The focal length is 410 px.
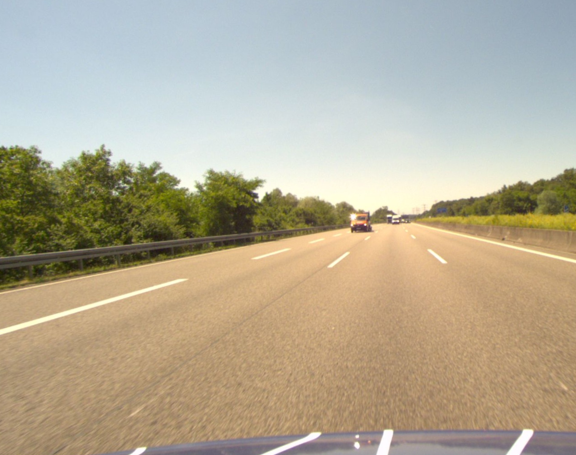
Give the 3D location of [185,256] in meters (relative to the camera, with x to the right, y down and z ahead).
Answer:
(-4.59, 1.44, 22.09)

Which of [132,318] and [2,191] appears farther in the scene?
[2,191]

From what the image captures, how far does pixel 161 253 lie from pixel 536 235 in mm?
19555

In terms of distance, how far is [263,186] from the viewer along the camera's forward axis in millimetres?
37168

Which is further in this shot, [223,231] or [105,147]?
[223,231]

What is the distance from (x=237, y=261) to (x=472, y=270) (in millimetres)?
11113

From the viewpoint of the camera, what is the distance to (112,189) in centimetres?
2806

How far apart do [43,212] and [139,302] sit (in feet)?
44.8

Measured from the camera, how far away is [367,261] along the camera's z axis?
51.5 ft

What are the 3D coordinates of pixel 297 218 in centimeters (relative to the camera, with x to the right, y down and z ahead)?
(225, -130, 6450)

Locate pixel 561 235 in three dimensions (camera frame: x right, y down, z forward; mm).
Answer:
(11337, 355, 14953)

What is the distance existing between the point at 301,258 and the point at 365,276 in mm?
6802

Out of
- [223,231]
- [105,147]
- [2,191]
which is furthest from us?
[223,231]

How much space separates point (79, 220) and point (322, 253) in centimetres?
1097

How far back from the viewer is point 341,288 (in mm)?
9828

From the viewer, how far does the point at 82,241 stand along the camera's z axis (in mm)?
19213

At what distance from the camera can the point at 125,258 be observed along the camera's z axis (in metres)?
20.9

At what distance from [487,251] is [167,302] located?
13.3m

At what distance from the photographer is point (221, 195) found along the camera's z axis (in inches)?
1220

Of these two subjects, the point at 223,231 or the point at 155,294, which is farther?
the point at 223,231

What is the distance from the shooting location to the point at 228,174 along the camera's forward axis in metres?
35.3

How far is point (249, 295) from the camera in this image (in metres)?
9.86

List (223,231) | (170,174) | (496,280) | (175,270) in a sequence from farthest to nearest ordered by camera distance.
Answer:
(170,174) > (223,231) > (175,270) > (496,280)
